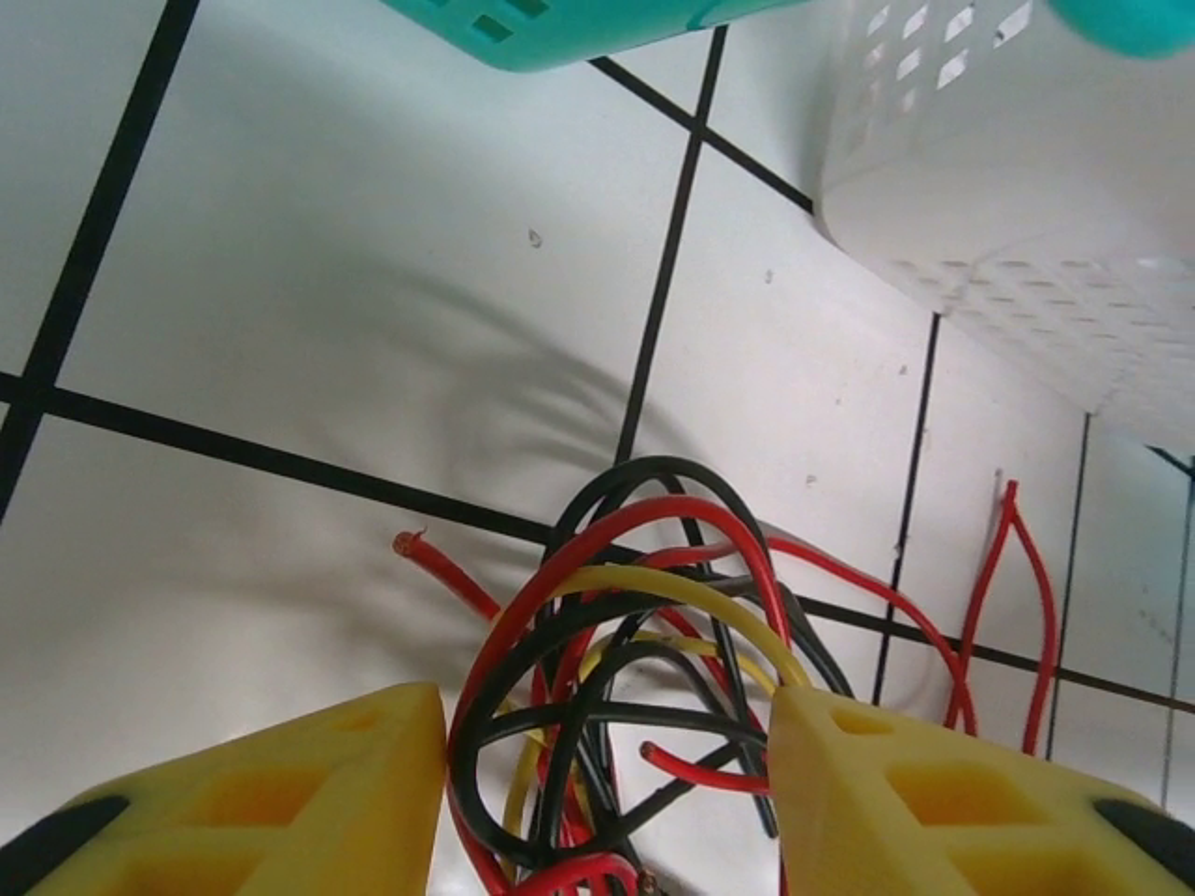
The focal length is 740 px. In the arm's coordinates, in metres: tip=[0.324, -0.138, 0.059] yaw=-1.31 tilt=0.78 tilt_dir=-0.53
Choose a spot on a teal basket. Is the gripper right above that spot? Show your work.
Teal basket: pixel (561, 30)
Where the gripper would land: (445, 651)
Error right in the picture ≈ 0.003 m
Error up in the picture ≈ 0.102 m
Picture right, in the arm's axes = (cos(yaw), sin(yaw)) = (cos(-1.31), sin(-1.31)) = (0.258, -0.966)
Picture up, in the arm's axes = (-sin(yaw), cos(yaw)) = (0.966, 0.258)
Move = error right * picture right + error up * picture up = 0.003 * (0.258, -0.966) + 0.102 * (0.966, 0.258) = (0.099, 0.023) m
New position = tip + move = (0.324, -0.138) + (0.099, 0.023) = (0.423, -0.115) m
Length of the move = sqrt(0.099^2 + 0.023^2) = 0.102 m
Lined up (within 0.02 m)? 0.102 >= 0.02, so no
